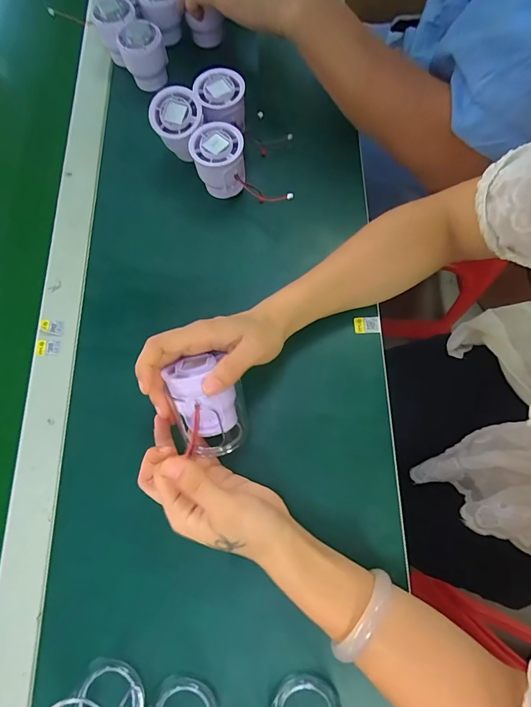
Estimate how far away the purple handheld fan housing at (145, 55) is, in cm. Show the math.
Opposite edges: (132, 19), (159, 90)
Actual size ≈ 8.7 cm
Size in the image = √((159 − 132)² + (90 − 19)²) = 76 px
Focal length ≈ 380 px
Depth = focal length × actual size ÷ size in the image = 380 × 8.7 ÷ 76 = 43.5 cm
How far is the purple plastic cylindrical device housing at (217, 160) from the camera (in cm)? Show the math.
Opposite edges: (217, 121), (217, 199)
Actual size ≈ 7.9 cm
Size in the image = 199 − 121 = 78 px
Depth = focal length × actual size ÷ size in the image = 380 × 7.9 ÷ 78 = 38.5 cm
